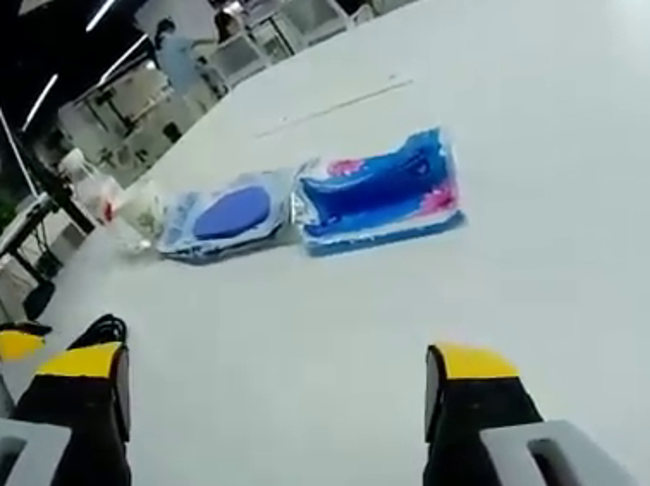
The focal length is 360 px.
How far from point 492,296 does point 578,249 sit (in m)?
0.06

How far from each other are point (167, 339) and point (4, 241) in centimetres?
57.2

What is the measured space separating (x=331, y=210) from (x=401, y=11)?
791 millimetres

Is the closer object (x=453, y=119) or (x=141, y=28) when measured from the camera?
(x=453, y=119)

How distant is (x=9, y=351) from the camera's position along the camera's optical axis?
0.23 m

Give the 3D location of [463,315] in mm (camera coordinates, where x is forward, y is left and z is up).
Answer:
(186, -76, -41)

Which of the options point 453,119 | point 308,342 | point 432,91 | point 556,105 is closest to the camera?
point 308,342

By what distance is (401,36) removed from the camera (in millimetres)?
618

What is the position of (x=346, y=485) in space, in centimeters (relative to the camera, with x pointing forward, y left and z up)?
(14.6, -1.5, -11.8)

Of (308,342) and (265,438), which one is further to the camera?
(308,342)

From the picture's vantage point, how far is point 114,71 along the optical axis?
4.17 m

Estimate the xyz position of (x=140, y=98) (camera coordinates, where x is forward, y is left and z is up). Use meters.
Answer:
(4.374, 2.618, 2.026)

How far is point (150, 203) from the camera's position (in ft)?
1.38

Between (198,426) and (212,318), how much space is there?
0.338 ft

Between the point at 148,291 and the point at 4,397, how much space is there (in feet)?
1.11

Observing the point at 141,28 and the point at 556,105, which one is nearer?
the point at 556,105

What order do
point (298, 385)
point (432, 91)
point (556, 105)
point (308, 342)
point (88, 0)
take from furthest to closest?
point (88, 0) → point (432, 91) → point (556, 105) → point (308, 342) → point (298, 385)

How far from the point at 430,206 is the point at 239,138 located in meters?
0.48

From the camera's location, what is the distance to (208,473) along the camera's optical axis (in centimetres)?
17.8

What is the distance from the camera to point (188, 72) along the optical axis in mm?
3316

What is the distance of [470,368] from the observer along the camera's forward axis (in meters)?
0.09

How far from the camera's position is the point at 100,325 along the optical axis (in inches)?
13.85

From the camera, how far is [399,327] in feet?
0.67
